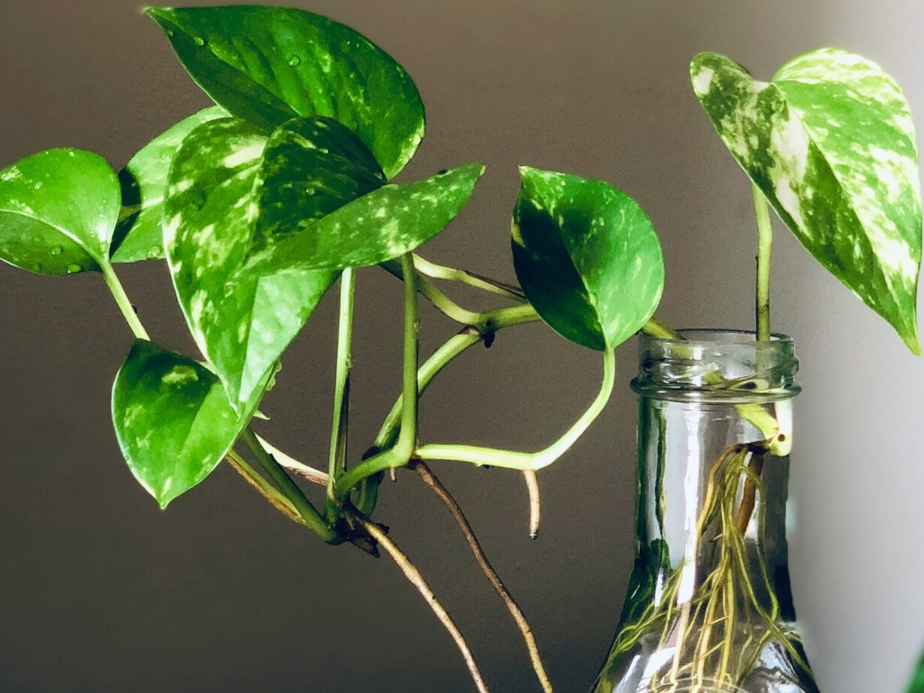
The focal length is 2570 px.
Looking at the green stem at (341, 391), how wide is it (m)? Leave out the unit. 0.004
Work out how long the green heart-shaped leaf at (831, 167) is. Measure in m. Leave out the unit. 0.077
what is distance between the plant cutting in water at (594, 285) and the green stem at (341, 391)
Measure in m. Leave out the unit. 0.068
